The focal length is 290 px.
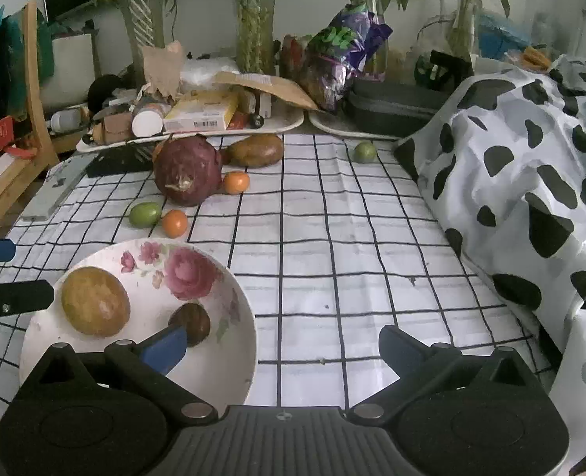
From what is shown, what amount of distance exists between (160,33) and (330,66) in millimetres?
370

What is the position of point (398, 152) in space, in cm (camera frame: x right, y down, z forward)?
(15.5, -12.7, 40.0)

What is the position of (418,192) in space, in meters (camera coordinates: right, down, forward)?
(0.160, -0.059, 0.348)

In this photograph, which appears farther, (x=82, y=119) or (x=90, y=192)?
(x=82, y=119)

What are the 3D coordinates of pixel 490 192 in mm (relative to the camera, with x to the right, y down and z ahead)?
(227, -56, 280)

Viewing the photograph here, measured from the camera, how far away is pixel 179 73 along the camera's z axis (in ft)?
1.554

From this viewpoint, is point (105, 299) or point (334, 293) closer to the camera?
point (105, 299)

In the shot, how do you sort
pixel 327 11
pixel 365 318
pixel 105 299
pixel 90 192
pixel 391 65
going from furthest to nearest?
pixel 327 11, pixel 391 65, pixel 90 192, pixel 365 318, pixel 105 299

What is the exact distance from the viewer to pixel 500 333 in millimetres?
208

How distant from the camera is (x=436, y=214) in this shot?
0.310 meters

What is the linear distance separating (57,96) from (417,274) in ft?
3.689

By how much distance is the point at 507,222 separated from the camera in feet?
0.802

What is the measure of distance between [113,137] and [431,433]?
534mm

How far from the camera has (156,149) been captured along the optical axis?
341 millimetres

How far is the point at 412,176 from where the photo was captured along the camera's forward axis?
0.370 metres

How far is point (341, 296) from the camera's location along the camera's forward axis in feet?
0.787

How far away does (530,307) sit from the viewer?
7.73 inches

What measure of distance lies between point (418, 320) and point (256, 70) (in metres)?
0.506

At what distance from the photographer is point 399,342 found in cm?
10.6

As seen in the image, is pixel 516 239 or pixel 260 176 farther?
pixel 260 176

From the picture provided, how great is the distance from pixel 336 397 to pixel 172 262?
17.2 centimetres

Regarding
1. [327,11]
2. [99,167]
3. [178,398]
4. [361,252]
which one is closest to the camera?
[178,398]

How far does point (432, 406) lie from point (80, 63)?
117.3 cm
